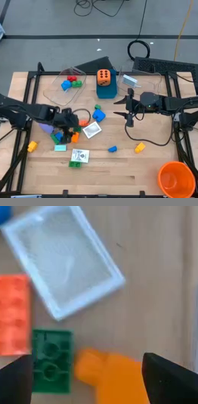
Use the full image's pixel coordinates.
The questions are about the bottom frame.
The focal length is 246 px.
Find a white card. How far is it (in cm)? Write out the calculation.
Position in the image: (64, 255)
Edges: (34, 208), (91, 303)
Size in the image = sqrt((91 - 34)^2 + (303 - 208)^2) = 111 px
Physical size ≈ 9.3 cm
Distance = focal length * physical size / size in the image = 246 * 9.3 / 111 = 20.6 cm
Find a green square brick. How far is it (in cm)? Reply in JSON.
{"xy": [51, 360], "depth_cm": 18.3}
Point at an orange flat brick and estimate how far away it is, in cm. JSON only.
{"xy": [8, 314], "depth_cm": 18.8}
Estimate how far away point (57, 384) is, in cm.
18.0
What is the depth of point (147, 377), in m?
0.10
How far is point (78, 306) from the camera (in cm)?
19.1
